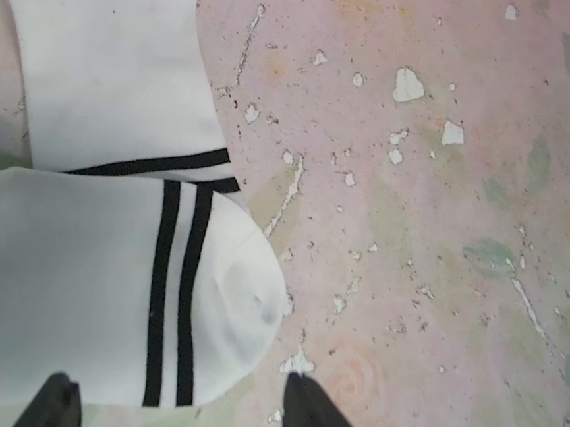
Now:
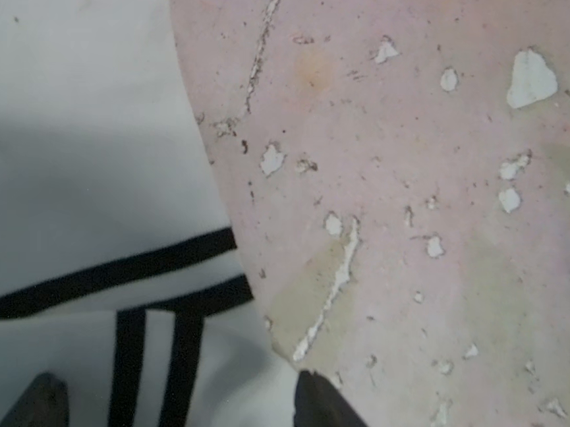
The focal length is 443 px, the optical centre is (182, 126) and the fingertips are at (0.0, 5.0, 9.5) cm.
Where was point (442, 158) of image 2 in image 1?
[354, 126]
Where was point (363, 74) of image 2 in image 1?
[306, 70]
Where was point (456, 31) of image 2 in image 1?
[362, 52]
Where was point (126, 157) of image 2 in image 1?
[168, 100]
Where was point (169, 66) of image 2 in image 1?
[194, 50]
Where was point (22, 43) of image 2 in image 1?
[116, 25]
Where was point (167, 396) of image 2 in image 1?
[190, 235]
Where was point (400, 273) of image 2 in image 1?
[329, 193]
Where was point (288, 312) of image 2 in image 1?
[260, 207]
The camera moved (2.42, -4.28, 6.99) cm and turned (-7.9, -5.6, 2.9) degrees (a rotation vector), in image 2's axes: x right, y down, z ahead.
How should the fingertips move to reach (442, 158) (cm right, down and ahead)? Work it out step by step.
Match in image 1: (354, 126)
Lens distortion: small
Without the rotation = (354, 126) rotated by (7.9, 5.6, -2.9) degrees = (406, 53)
Parallax in y = 53 - 158 = -105 px
Pixels from centre = 53 - 126 = -73 px
Depth = (focal length × move down - pixels from centre × move ahead) / parallax = (443 × (-4.28) - (-73) × 6.99) / (-105) = (-1896.04 - (-510.27)) / (-105) = -1385.77 / (-105) = 13.2 cm
Right of the camera = (x - centre x) × depth / focal length = (442 - 182) × 13.2 / 443 = 7.7 cm
Down from the camera = (y - centre y) × depth / focal length = (158 - 126) × 13.2 / 443 = 1.0 cm
Offset = (right, down, depth) - fingertips = (7.7, 1.0, 13.2) - (0.0, 5.0, 9.5) = (7.7, -4.0, 3.7) cm
Is that point where the fingertips would close? no
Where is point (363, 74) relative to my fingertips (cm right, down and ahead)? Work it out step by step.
Match in image 1: (306, 70)
Lens distortion: small
Without the rotation = (306, 70) rotated by (7.9, 5.6, -2.9) degrees = (354, -4)
Parallax in y = -4 - 74 = -78 px
Pixels from centre = -4 - 126 = -130 px
Depth = (focal length × move down - pixels from centre × move ahead) / parallax = (443 × (-4.28) - (-130) × 6.99) / (-78) = (-1896.04 - (-908.7)) / (-78) = -987.34 / (-78) = 12.7 cm
Right of the camera = (x - centre x) × depth / focal length = (363 - 182) × 12.7 / 443 = 5.2 cm
Down from the camera = (y - centre y) × depth / focal length = (74 - 126) × 12.7 / 443 = -1.5 cm
Offset = (right, down, depth) - fingertips = (5.2, -1.5, 12.7) - (0.0, 5.0, 9.5) = (5.2, -6.5, 3.2) cm
Is that point where the fingertips would close? no
